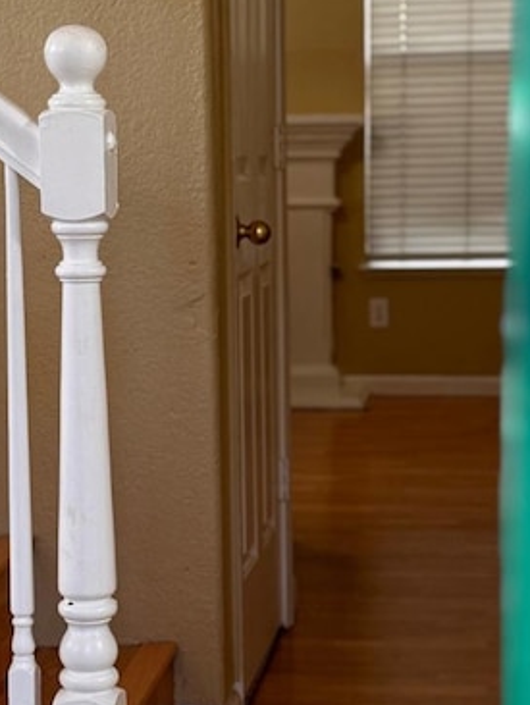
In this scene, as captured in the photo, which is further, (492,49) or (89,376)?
(492,49)

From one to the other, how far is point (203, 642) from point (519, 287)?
2796 millimetres

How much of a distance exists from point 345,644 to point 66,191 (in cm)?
210

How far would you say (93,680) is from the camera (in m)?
2.09

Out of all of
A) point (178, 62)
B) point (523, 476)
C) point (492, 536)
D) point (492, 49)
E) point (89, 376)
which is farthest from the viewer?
point (492, 49)

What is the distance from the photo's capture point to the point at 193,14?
2849 millimetres

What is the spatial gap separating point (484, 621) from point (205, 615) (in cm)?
127

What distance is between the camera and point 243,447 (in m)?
3.33

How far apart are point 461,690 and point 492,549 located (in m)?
1.30

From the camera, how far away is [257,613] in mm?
3569

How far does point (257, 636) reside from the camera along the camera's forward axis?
11.7ft

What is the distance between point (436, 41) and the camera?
287 inches

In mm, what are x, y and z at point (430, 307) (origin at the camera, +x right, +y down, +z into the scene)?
(710, -192, 7354)

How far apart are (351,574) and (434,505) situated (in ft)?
2.84

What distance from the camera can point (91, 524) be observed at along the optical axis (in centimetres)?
207

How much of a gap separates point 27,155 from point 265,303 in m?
1.67

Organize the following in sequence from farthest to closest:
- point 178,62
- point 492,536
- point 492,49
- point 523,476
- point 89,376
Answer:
point 492,49 > point 492,536 > point 178,62 > point 89,376 > point 523,476

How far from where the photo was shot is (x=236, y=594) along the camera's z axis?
10.5 feet

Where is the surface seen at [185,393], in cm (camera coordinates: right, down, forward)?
(-14, 7, 293)

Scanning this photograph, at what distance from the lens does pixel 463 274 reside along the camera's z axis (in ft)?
24.1

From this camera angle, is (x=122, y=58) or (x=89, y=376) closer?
(x=89, y=376)

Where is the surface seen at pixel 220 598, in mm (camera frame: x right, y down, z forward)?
(-79, 439, 3027)
